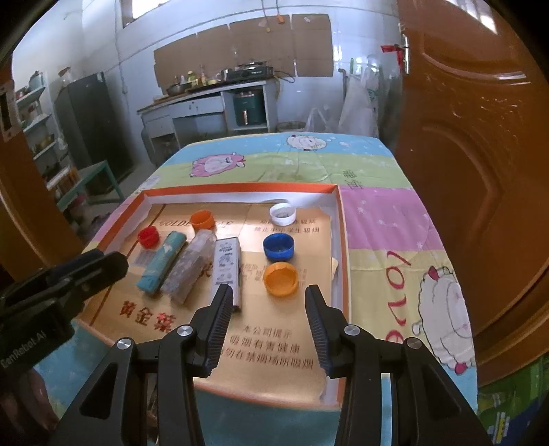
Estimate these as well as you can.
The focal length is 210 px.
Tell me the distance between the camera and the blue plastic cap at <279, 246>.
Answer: 0.207m.
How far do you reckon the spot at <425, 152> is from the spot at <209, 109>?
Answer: 1.479m.
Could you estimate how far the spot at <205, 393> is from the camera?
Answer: 0.123m.
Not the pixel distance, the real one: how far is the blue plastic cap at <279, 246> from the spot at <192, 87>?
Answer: 1.763m.
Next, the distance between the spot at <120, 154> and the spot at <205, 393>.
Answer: 2.937m.
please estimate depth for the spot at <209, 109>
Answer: 1.386m.
